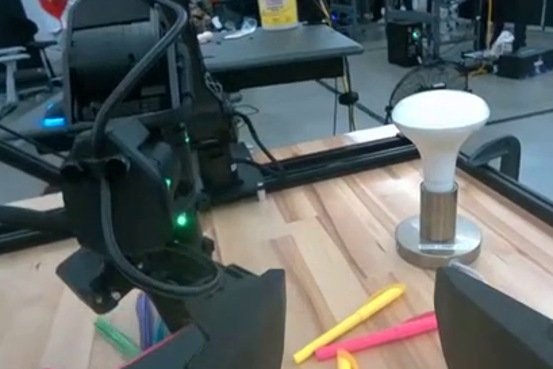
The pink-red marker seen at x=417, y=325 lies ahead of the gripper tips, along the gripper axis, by 24 centimeters.
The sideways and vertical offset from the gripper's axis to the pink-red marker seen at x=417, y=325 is 8 centimeters right and 18 centimeters down.
